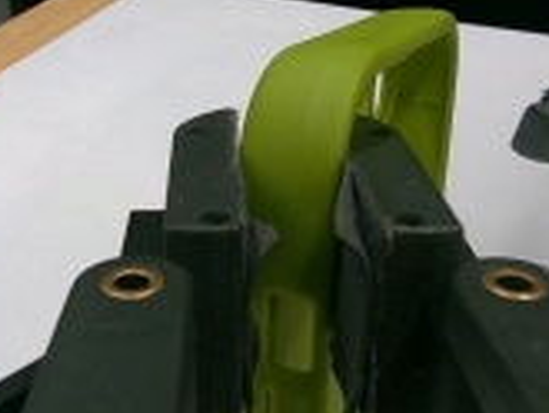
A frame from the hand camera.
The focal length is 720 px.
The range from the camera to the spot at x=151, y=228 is 98 mm.
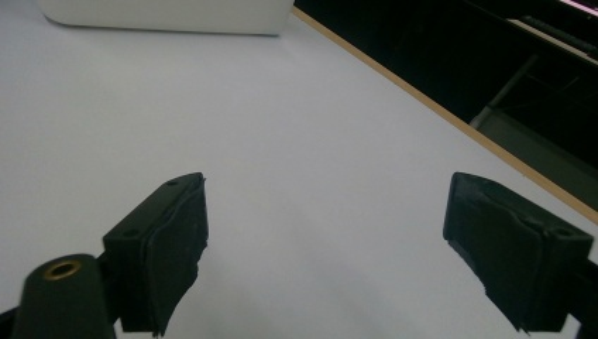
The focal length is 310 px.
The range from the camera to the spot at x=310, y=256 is 181 mm.
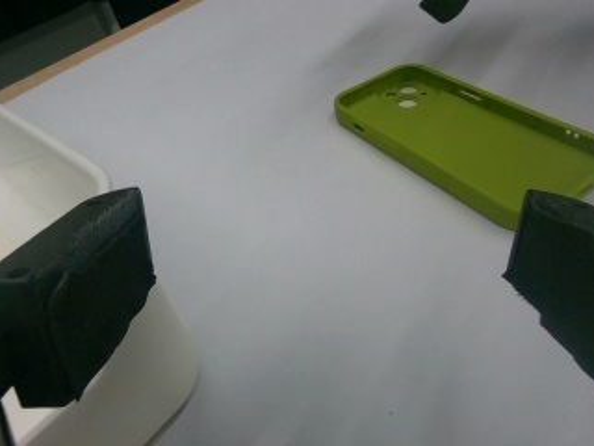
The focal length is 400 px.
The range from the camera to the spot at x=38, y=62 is 1589 mm.
